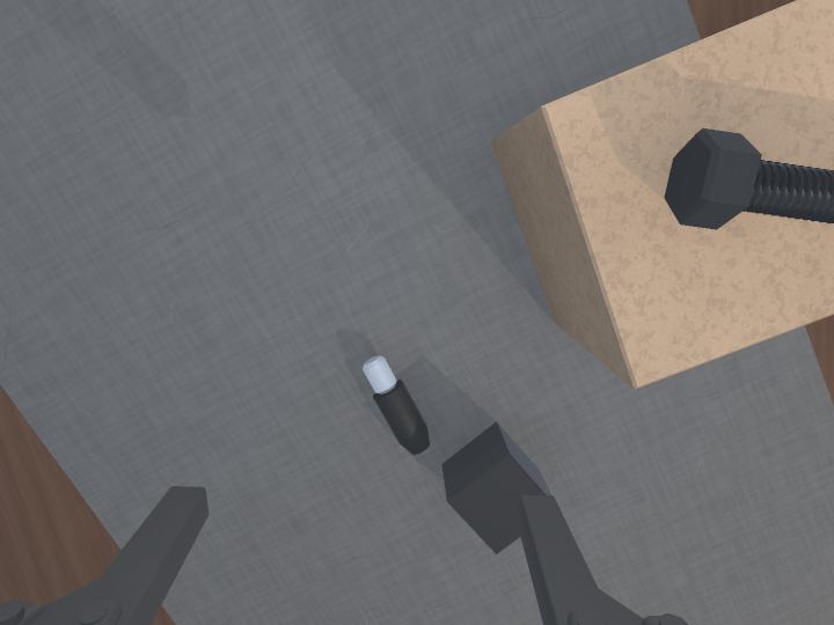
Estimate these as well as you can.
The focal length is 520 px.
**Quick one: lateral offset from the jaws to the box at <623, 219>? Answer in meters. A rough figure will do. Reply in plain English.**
Close to 0.07m to the right.

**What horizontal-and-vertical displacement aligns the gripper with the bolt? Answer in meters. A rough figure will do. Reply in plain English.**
The move is 0.08m to the right and 0.08m up.

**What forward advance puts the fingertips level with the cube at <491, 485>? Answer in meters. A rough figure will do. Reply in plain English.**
Still 0.06m.

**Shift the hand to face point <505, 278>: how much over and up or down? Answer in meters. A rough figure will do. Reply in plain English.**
The offset is 0.05m to the right and 0.03m up.

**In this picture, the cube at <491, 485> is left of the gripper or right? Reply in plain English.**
From what I can see, right.

